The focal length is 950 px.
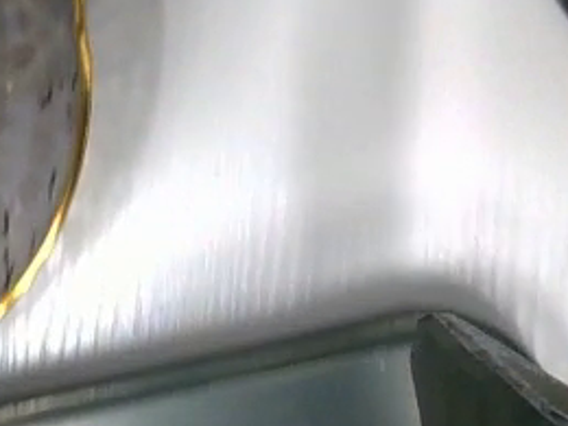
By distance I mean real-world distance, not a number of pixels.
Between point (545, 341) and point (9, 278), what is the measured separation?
15.7 centimetres

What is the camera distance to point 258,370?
0.951 ft

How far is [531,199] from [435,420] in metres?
0.154

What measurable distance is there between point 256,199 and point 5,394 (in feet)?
0.325

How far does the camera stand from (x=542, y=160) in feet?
0.920

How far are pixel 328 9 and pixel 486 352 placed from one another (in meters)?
0.170

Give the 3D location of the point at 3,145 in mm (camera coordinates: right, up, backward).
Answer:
(-84, 20, -276)

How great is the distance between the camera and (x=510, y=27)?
0.276m

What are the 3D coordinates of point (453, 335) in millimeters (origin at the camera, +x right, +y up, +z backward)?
(23, -17, -135)

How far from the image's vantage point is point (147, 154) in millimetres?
284

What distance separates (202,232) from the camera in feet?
0.939

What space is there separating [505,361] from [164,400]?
0.186 meters

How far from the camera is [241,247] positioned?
0.286m

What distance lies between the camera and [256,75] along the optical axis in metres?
0.280

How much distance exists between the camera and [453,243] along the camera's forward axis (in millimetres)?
284

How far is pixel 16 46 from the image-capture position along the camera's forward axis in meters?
0.276

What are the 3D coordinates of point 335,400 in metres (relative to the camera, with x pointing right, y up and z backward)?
(0.015, -0.057, -0.291)
